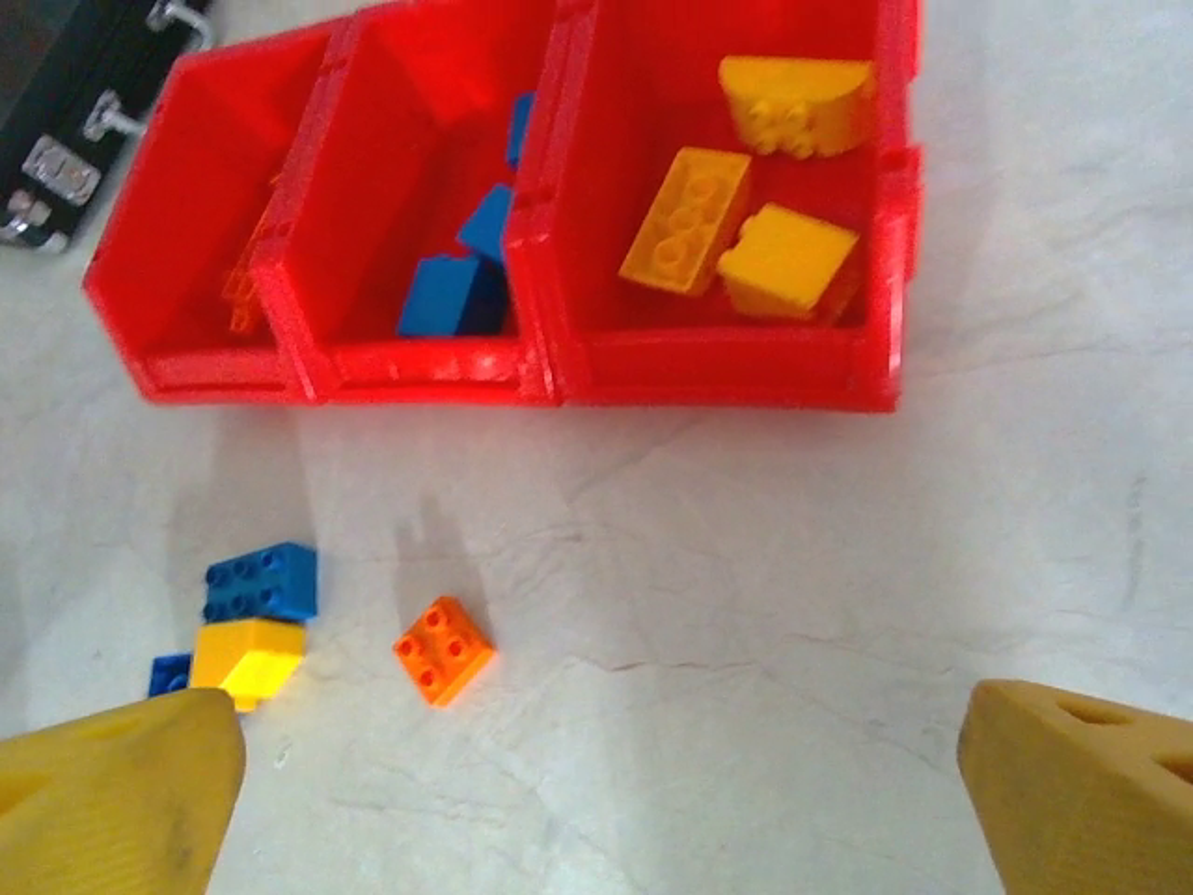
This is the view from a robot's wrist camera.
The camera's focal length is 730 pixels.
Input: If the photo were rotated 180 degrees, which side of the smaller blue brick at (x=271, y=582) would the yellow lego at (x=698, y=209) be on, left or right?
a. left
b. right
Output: a
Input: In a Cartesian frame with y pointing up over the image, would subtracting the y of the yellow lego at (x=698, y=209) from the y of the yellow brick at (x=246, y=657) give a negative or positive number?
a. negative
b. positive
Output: a
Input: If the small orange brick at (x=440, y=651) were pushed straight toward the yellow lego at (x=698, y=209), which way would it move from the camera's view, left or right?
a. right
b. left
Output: a
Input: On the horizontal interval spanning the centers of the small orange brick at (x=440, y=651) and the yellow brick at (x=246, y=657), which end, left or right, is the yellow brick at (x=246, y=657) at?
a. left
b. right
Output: a
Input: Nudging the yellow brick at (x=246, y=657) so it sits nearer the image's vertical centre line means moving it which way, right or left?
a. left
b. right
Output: b
